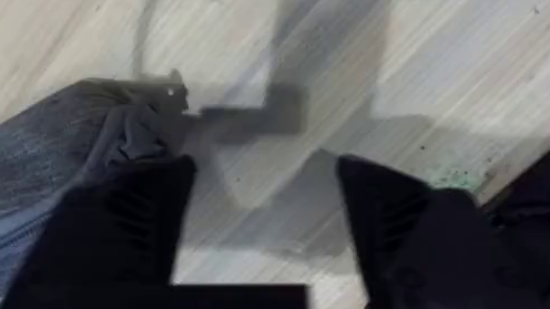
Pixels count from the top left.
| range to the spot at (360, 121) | 9.2 inches |
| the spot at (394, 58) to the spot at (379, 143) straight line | 1.9 inches |
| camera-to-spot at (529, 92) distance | 8.9 inches |
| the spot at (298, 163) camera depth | 9.5 inches |
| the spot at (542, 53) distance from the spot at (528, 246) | 4.1 inches |
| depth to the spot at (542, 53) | 8.7 inches |
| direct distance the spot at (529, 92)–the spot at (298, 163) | 5.3 inches |
